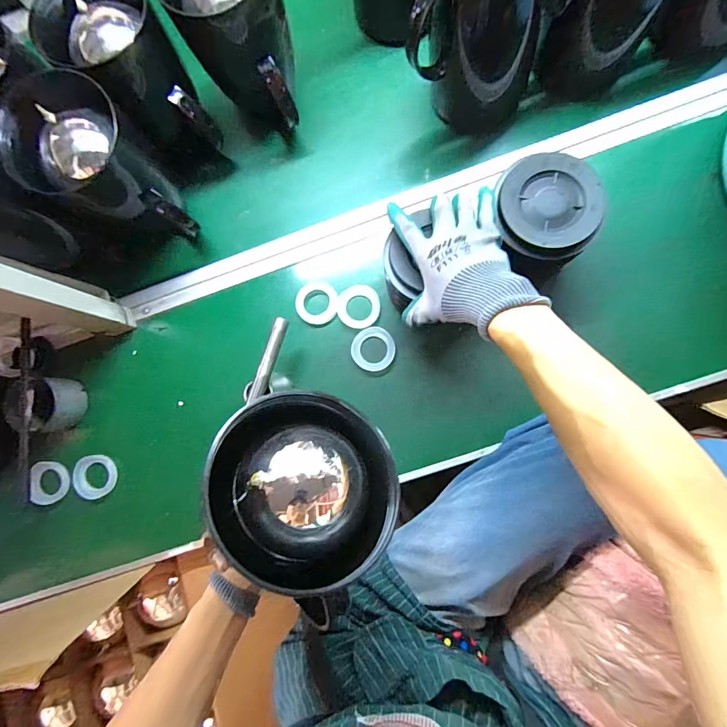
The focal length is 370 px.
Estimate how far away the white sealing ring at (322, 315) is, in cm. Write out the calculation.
Endpoints: (317, 282), (317, 327)
Actual size ~ 6.2 cm
Size in the image = 327 - 282 = 45 px
Depth = focal length * actual size / size in the image = 370 * 6.2 / 45 = 51.0 cm
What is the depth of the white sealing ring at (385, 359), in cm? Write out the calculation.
Endpoints: (374, 326), (374, 374)
Actual size ~ 6.6 cm
Size in the image = 374 - 326 = 48 px
Depth = focal length * actual size / size in the image = 370 * 6.6 / 48 = 50.9 cm
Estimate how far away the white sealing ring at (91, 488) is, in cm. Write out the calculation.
Endpoints: (71, 478), (118, 478)
Actual size ~ 6.5 cm
Size in the image = 118 - 71 = 47 px
Depth = focal length * actual size / size in the image = 370 * 6.5 / 47 = 51.2 cm
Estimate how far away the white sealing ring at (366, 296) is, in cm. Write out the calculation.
Endpoints: (358, 285), (358, 329)
Actual size ~ 6.2 cm
Size in the image = 329 - 285 = 44 px
Depth = focal length * actual size / size in the image = 370 * 6.2 / 44 = 52.1 cm
